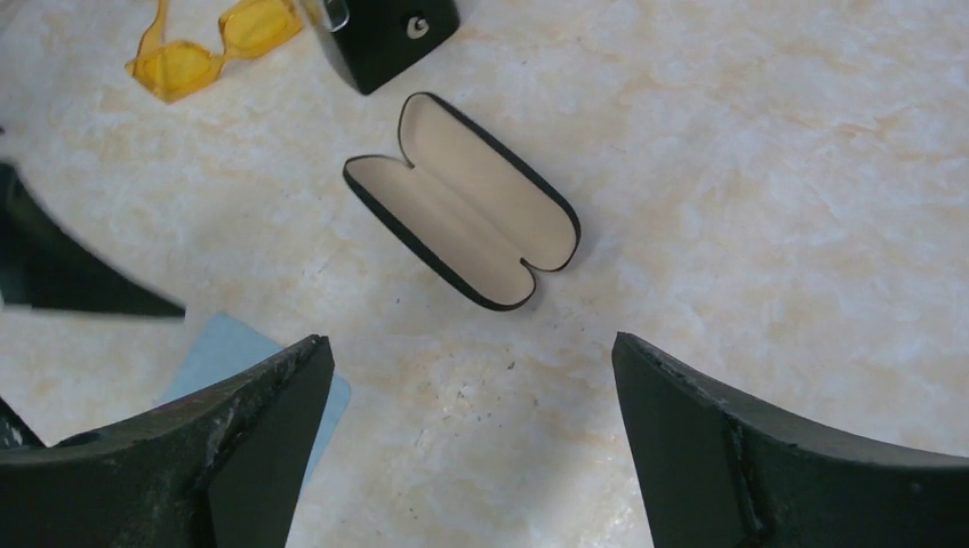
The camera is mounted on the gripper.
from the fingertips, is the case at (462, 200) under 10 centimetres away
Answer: No.
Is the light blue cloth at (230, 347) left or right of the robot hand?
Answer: left
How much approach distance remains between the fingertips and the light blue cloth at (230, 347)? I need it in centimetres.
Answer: 12.0
